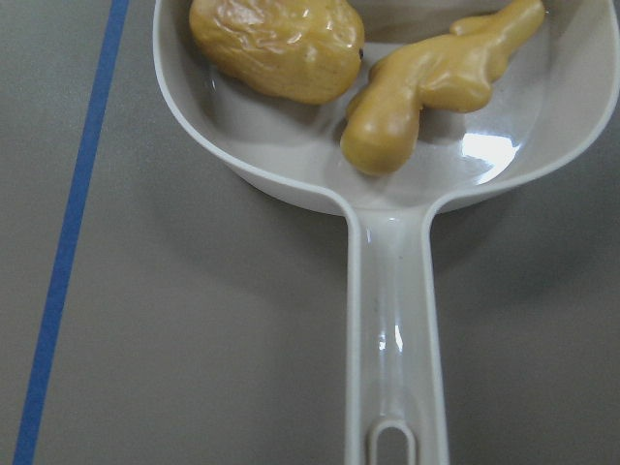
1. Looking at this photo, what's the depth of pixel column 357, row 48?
22.1 cm
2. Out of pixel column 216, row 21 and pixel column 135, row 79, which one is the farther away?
pixel column 135, row 79
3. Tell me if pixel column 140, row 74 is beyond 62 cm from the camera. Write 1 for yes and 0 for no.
0
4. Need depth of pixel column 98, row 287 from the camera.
23.4 cm
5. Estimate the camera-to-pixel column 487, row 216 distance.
23.8 cm
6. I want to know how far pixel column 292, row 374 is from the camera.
22.3 cm
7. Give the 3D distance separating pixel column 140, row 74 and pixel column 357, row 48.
12.6 cm
